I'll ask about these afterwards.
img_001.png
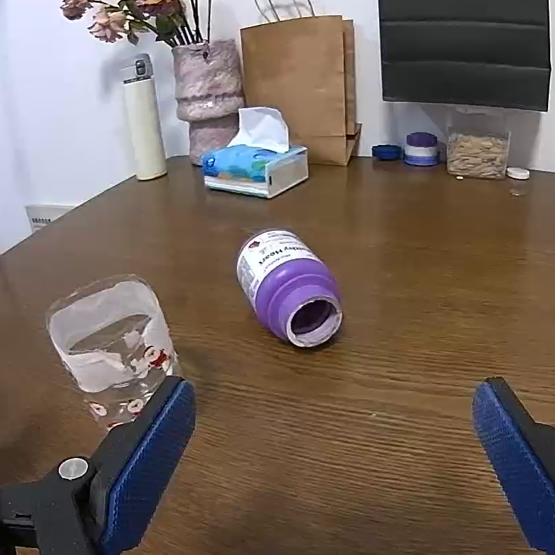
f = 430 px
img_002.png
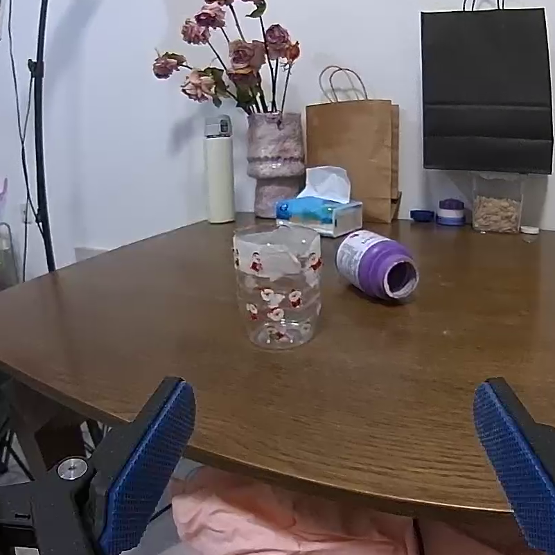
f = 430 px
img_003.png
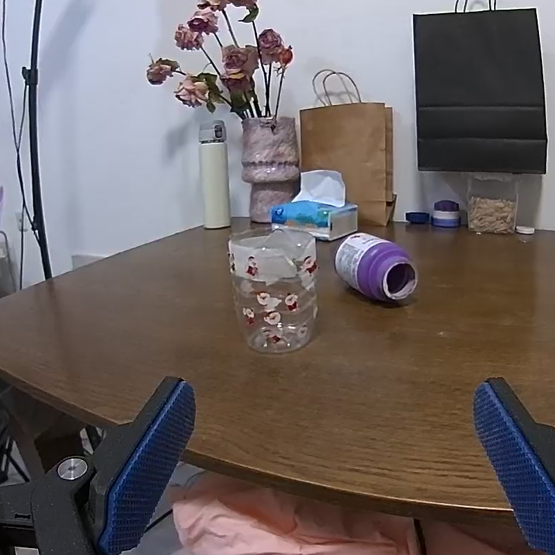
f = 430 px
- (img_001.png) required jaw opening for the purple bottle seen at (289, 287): 2.4 inches.
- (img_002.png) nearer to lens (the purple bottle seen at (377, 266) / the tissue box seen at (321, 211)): The purple bottle.
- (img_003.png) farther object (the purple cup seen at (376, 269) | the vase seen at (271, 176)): The vase.
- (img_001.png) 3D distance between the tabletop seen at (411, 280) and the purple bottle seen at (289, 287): 5.7 inches.
